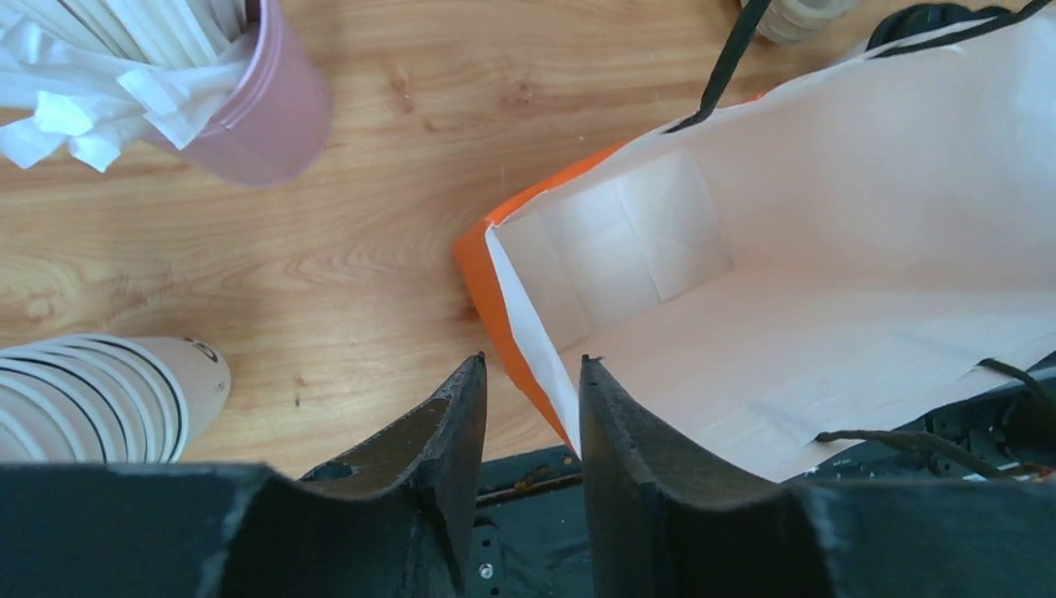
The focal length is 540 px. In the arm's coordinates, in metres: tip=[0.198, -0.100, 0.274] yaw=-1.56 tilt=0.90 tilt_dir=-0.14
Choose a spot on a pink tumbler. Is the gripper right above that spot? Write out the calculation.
Pink tumbler: at (258, 146)
Spot straight below the gripper: (467, 324)
Offset right in the picture ≈ -0.120 m
Offset up in the picture ≈ 0.101 m
Picture right, in the arm's axes = (cos(yaw), sin(yaw)) = (cos(-1.56), sin(-1.56)) = (0.011, -1.000)
Picture up, in the arm's axes = (-sin(yaw), cos(yaw)) = (1.000, 0.011)
Move = offset right · picture right + offset up · picture up = -0.120 · (0.011, -1.000) + 0.101 · (1.000, 0.011) = (0.100, 0.121) m
Target = tip + move = (0.198, -0.100) + (0.100, 0.121) = (0.298, 0.021) m
Distance to move = √(0.100² + 0.121²) = 0.157 m
Lined up (within 0.02 m)? 0.157 ≥ 0.02, so no
